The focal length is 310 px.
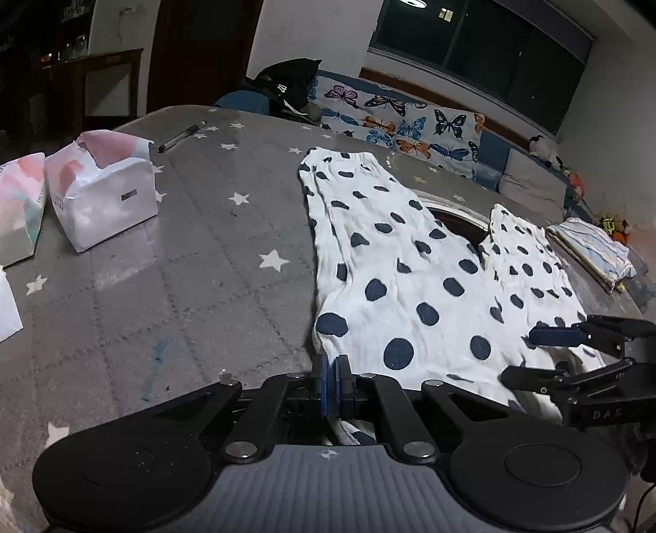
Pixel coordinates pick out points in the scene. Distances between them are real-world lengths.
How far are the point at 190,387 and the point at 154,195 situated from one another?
0.563 ft

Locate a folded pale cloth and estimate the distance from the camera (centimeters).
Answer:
(591,250), 46.2 centimeters

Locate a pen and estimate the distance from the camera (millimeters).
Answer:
[183,136], 373 millimeters

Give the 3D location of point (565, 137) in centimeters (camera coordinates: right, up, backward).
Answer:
(232.0, 148.2, -204.3)

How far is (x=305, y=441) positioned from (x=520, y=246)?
433 millimetres

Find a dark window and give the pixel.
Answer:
(480,53)

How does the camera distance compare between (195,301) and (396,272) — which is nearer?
(195,301)

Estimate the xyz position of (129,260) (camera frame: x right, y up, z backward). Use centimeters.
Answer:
(-15.1, 2.0, -19.3)

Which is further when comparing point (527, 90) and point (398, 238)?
point (527, 90)

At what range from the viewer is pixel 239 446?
0.199 ft

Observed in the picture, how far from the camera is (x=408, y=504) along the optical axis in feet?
0.142

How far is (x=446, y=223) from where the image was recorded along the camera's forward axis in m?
0.384

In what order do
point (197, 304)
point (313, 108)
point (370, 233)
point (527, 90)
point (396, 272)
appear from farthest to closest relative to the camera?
point (527, 90), point (313, 108), point (370, 233), point (396, 272), point (197, 304)

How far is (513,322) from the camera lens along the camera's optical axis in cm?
25.0

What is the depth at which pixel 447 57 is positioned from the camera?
1970 millimetres

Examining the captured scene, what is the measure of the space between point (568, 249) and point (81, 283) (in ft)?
2.452

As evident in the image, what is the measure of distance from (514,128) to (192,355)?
2986 mm

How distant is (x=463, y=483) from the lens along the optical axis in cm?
4.6

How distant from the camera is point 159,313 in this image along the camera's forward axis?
17.1 centimetres

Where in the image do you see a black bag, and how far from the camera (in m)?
(287,86), 1.389 m

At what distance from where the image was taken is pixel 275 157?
388 millimetres
